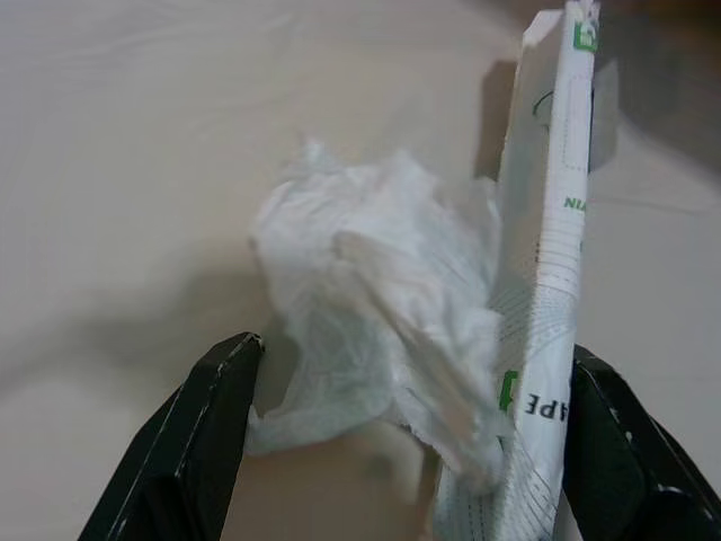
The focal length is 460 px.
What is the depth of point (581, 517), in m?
0.080
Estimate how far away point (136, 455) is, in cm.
6.8
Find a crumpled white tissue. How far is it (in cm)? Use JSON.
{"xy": [372, 327], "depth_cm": 8.9}
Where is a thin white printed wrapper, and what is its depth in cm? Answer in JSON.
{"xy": [541, 293], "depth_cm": 8.7}
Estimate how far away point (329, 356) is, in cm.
9.6
